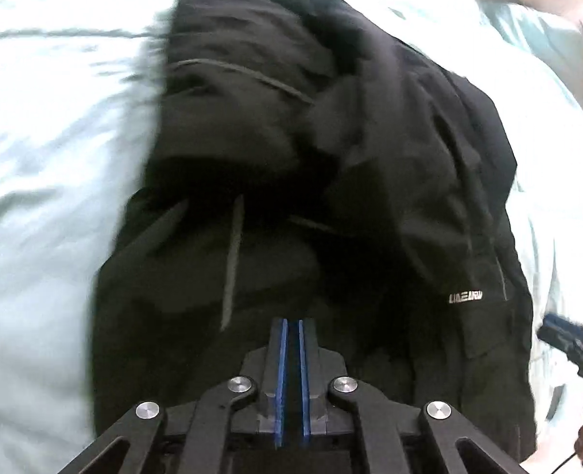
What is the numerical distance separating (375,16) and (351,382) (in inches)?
19.89

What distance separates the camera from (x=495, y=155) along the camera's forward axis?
0.268 m

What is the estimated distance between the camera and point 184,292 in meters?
0.168

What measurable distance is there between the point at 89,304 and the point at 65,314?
0.066ft

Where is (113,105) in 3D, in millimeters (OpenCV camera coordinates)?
(-147, -109, 196)

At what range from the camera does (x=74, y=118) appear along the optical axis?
0.587 ft

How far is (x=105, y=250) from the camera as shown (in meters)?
0.168

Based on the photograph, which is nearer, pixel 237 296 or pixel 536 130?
pixel 237 296

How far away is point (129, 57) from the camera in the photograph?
20.9 centimetres

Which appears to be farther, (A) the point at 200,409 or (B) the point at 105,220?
(B) the point at 105,220

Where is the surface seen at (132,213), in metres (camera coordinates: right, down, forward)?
(-0.104, -0.016, 0.175)

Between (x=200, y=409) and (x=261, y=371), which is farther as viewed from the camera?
(x=261, y=371)

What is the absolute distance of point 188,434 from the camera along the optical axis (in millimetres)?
57

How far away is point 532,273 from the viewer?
1.439 ft

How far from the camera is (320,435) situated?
63mm

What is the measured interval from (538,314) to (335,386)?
62.4 centimetres

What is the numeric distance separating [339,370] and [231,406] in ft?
0.118

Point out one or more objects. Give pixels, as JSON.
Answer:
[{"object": "pillow", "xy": [539, 37]}, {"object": "black jacket", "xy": [350, 187]}]
